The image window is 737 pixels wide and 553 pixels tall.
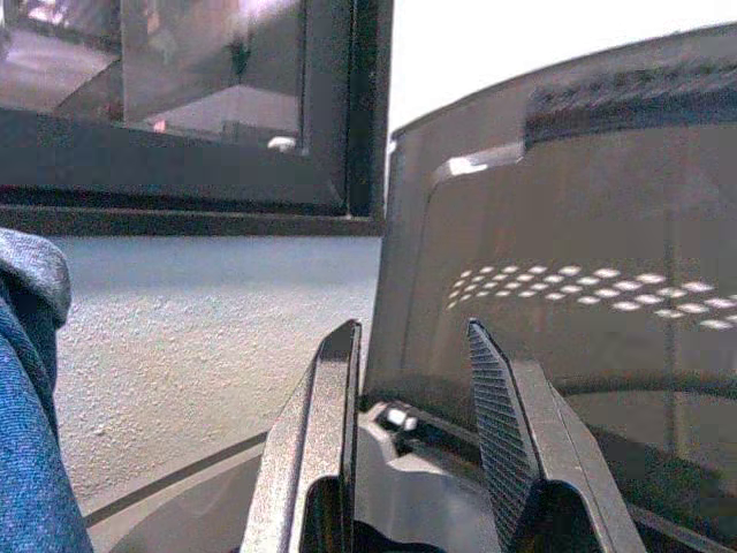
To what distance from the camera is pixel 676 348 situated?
10.31 inches

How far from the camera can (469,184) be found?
0.353 meters

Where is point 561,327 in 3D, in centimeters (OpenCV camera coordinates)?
(12.6, 3.7, 30.5)

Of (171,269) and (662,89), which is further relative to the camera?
(171,269)

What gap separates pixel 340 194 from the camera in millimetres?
616

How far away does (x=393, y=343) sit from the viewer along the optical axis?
1.315ft

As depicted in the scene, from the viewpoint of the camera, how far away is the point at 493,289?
1.109 ft

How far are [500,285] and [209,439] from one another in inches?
14.88

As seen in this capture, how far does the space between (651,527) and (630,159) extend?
0.689ft

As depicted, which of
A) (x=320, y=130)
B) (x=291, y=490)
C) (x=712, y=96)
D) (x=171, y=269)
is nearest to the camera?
(x=291, y=490)

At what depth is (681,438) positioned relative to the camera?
26.2 centimetres

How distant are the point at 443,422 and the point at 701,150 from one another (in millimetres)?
241

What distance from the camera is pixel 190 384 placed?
50.4 centimetres

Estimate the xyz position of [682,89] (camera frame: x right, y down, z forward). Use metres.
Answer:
(0.168, -0.098, 0.250)

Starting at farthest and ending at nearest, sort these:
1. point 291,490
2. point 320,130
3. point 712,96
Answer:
point 320,130 > point 712,96 > point 291,490

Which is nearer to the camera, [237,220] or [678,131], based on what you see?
[678,131]

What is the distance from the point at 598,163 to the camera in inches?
11.08

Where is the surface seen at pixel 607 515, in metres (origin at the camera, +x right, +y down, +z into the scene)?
(0.033, 0.034, 0.064)

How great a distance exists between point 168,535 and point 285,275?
0.317 meters

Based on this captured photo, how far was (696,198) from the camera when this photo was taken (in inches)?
9.74

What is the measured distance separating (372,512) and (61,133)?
1.380 ft

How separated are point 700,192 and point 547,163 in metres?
0.089

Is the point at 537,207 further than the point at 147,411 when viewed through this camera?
No
